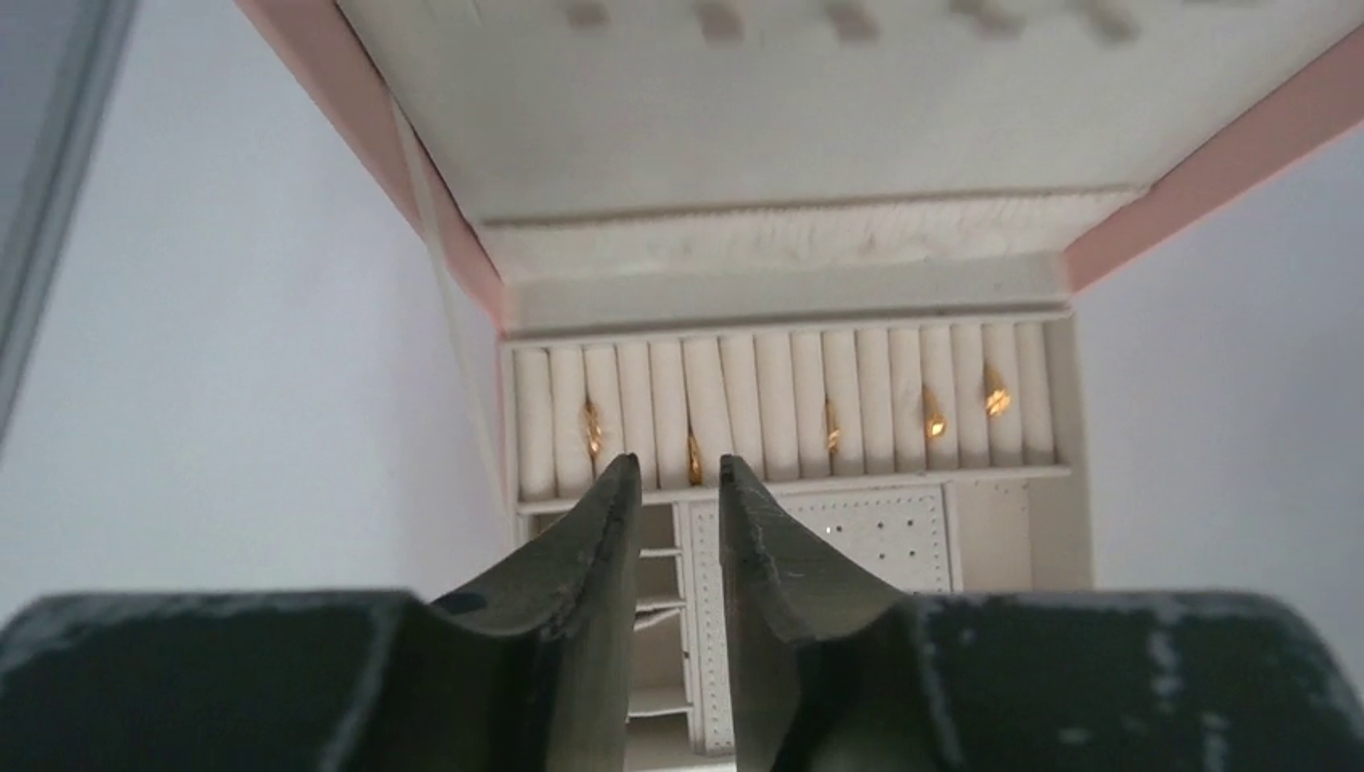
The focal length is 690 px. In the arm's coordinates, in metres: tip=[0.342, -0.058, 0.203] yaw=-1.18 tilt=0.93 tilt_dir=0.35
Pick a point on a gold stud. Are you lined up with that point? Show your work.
Gold stud: pixel (935, 422)
Going straight down, the gripper lands at: (663, 448)
Offset right in the image ≈ 0.108 m
Offset up in the image ≈ 0.011 m
Image right, in the arm's axes = (cos(yaw), sin(yaw)) = (cos(-1.18), sin(-1.18)) = (0.381, -0.925)
Image up, in the arm's axes = (-sin(yaw), cos(yaw)) = (0.925, 0.381)
Move = offset right × image right + offset up × image up = 0.108 × (0.381, -0.925) + 0.011 × (0.925, 0.381) = (0.051, -0.096) m
New position = tip + move = (0.342, -0.058) + (0.051, -0.096) = (0.393, -0.154) m
Length of the move = √(0.051² + (-0.096)²) = 0.109 m
Lined up (within 0.02 m)? 0.109 ≥ 0.02, so no
